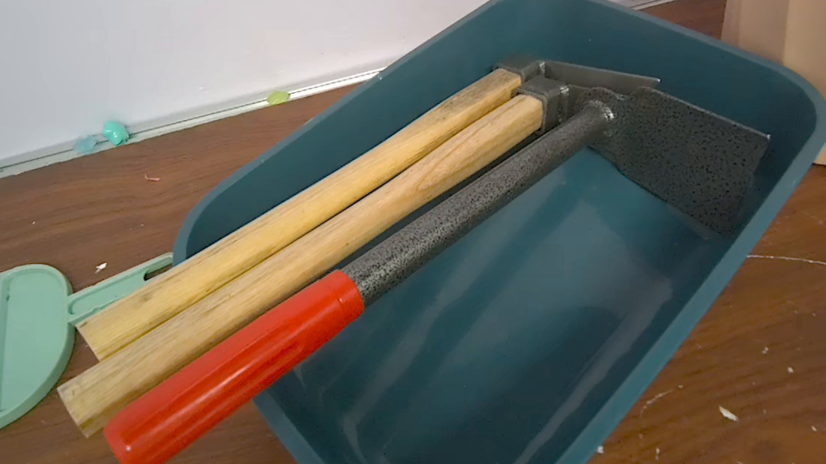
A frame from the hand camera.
If someone at the camera is told to take the leftmost of the two, which do they pick, the red grip or the dark speckled metal shaft? The red grip
A graduated filter darkens the photo progressively toward its top edge. Which of the dark speckled metal shaft or the red grip gets darkened more? The dark speckled metal shaft
If you edit the photo so the dark speckled metal shaft and the red grip trade places, would the red grip then be on the left or right of the dark speckled metal shaft? Right
Which of the red grip or the dark speckled metal shaft has the larger y coordinate if y increases upward in the image? The dark speckled metal shaft
